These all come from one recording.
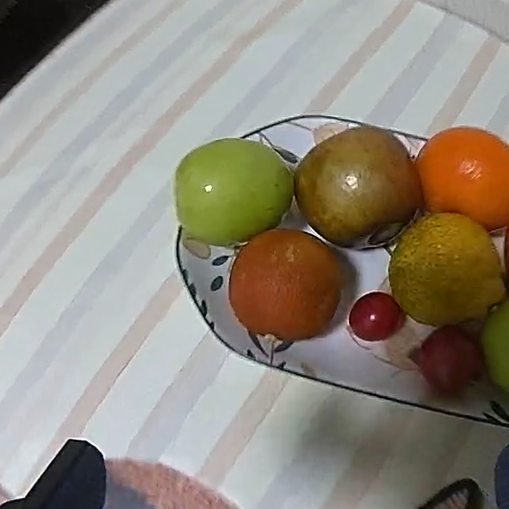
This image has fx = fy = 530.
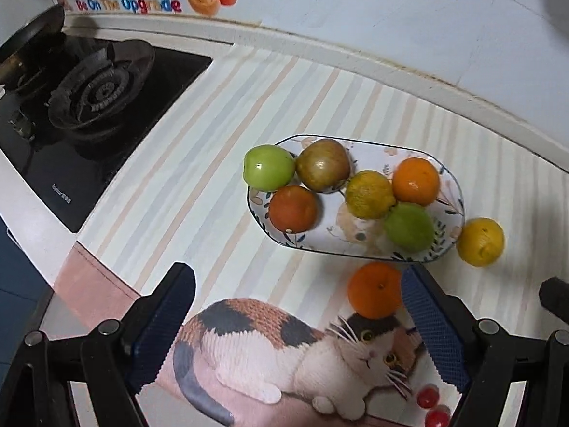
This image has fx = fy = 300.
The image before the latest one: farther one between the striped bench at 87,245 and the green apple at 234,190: the striped bench
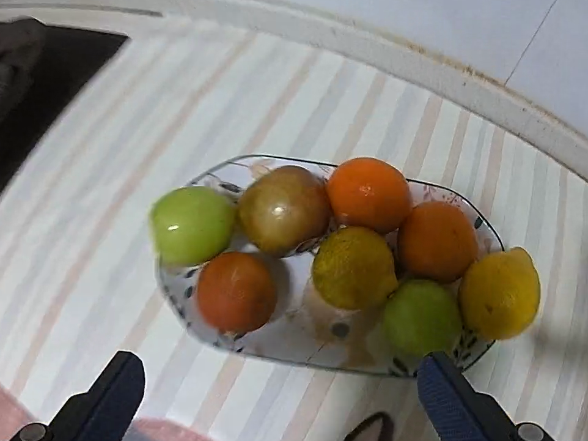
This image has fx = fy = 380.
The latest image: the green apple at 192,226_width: 5.8 centimetres
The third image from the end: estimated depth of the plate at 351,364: 26.7 centimetres
